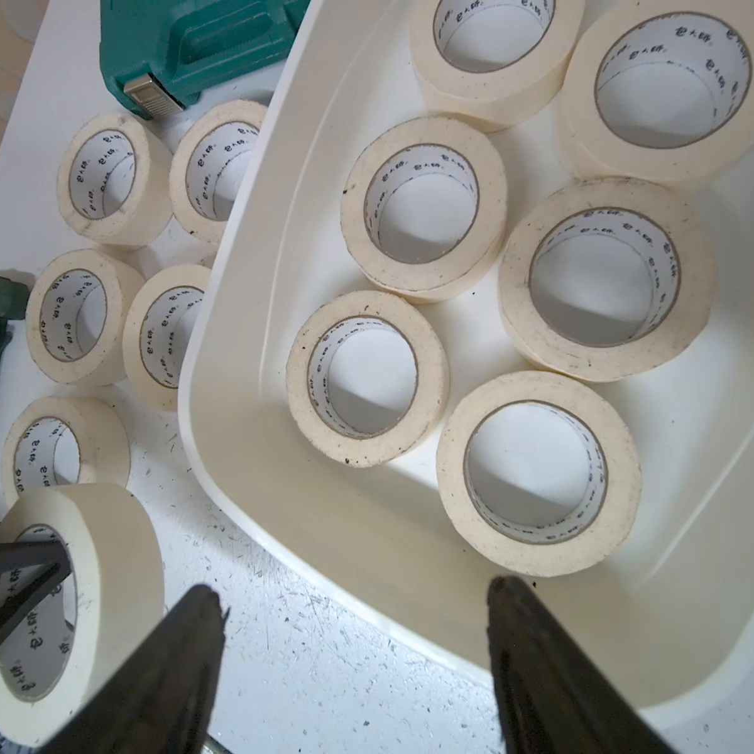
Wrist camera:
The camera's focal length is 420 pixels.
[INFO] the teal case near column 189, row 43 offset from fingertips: 0.139 meters to the left, 0.162 meters up, 0.385 meters forward
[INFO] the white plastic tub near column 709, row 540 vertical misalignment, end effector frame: 0.090 meters down
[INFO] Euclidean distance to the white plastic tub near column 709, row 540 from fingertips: 0.238 meters
